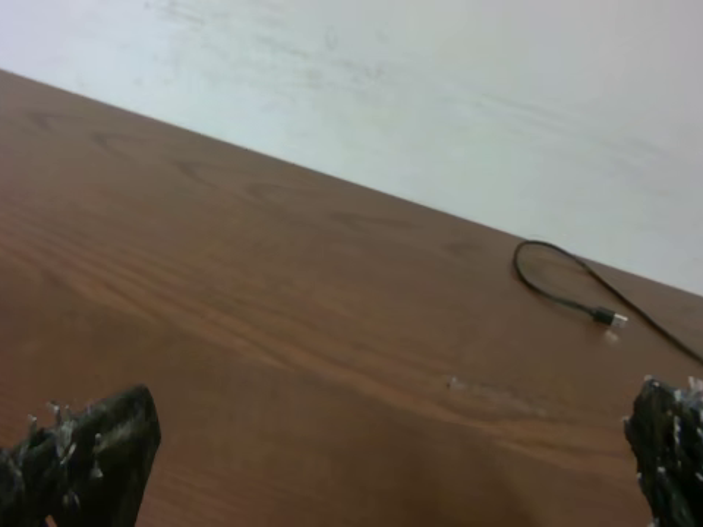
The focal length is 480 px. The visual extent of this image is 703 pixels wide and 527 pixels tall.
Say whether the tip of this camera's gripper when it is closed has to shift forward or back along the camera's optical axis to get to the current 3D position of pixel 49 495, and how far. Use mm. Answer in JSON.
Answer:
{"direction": "back", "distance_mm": 26}

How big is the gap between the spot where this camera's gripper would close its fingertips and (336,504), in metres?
0.191

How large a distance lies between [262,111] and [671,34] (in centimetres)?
47.4

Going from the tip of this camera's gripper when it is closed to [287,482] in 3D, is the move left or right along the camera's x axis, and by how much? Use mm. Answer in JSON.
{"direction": "left", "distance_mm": 41}

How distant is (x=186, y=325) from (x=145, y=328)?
2.7cm

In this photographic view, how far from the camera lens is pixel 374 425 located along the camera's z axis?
1.011ft

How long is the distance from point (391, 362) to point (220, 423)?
132mm

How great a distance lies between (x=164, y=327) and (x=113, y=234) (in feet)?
0.426

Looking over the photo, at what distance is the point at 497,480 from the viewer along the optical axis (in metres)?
0.290

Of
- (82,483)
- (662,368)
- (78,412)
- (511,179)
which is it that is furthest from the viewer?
(511,179)

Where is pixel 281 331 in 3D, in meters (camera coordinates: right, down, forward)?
(-0.052, 0.052, 0.365)

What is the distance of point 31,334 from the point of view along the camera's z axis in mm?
317

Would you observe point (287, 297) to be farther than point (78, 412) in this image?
Yes

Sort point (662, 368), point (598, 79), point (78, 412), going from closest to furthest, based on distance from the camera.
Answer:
point (78, 412) → point (662, 368) → point (598, 79)

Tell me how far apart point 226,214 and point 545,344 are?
336mm

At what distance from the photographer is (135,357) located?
31.7cm

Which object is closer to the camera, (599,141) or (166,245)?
(166,245)

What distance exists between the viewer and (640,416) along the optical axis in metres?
0.089

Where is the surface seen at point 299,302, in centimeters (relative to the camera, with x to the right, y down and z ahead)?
(-4.2, 3.2, 39.9)

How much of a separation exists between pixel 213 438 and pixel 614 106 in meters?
0.517

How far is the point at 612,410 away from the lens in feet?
1.189

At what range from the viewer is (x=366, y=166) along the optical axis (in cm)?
61.9

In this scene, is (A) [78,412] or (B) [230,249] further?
(B) [230,249]

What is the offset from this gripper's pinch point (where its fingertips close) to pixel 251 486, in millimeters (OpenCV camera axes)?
(-60, 85, 164)

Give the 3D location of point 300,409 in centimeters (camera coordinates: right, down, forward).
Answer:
(-3.2, 9.3, 30.8)

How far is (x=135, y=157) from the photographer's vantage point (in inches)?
22.12

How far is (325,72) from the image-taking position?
0.579m
